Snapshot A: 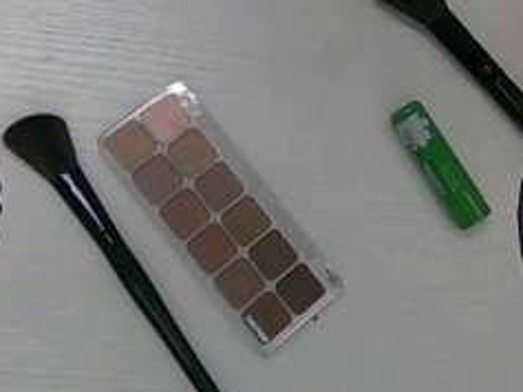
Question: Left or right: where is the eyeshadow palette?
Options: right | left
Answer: left

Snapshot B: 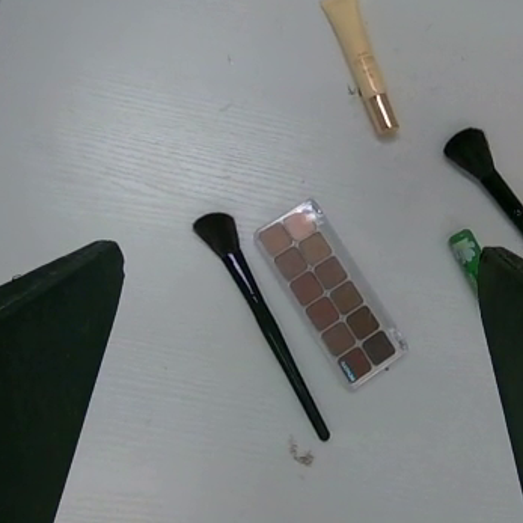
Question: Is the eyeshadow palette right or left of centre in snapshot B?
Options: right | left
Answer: right

